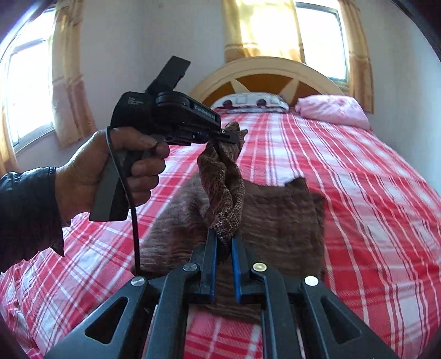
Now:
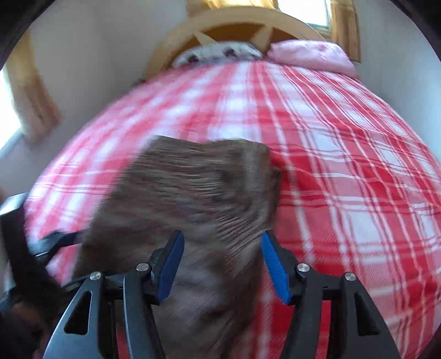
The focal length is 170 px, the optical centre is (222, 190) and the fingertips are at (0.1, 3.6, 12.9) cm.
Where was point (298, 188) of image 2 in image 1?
[334, 210]
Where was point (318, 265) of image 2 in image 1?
[355, 251]
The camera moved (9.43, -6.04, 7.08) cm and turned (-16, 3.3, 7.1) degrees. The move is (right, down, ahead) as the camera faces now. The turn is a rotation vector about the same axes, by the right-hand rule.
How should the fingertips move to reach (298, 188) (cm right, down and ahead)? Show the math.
Same point in image 1: (334, 210)
Lens distortion: noticeable, but triangulation still works here
With the camera's turn undone = (334, 210) rotated by (16, -3.3, -7.1) degrees = (321, 149)
Parallax in y = 149 - 188 = -39 px
Pixels from centre = 149 - 190 = -41 px
Depth = (focal length · move down - pixels from centre · move ahead) / parallax = (170 · (-6.04) - (-41) · 7.08) / (-39) = (-1026.8 - (-290.28)) / (-39) = -736.52 / (-39) = 18.9 cm
Right of the camera ≈ 9.2 cm
Down from the camera ≈ -0.3 cm
Offset = (right, down, depth) - fingertips = (9.2, -0.3, 18.9) - (0.1, 3.6, 12.9) = (9.1, -3.9, 6.0) cm
Between the fingers? no
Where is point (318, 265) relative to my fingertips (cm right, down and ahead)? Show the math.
Same point in image 1: (355, 251)
Lens distortion: noticeable, but triangulation still works here
With the camera's turn undone = (355, 251) rotated by (16, -3.3, -7.1) degrees = (338, 185)
Parallax in y = 185 - 265 = -80 px
Pixels from centre = 185 - 190 = -5 px
Depth = (focal length · move down - pixels from centre · move ahead) / parallax = (170 · (-6.04) - (-5) · 7.08) / (-80) = (-1026.8 - (-35.4)) / (-80) = -991.4 / (-80) = 12.4 cm
Right of the camera ≈ 8.7 cm
Down from the camera ≈ 6.7 cm
Offset = (right, down, depth) - fingertips = (8.7, 6.7, 12.4) - (0.1, 3.6, 12.9) = (8.6, 3.1, -0.5) cm
Between the fingers? no
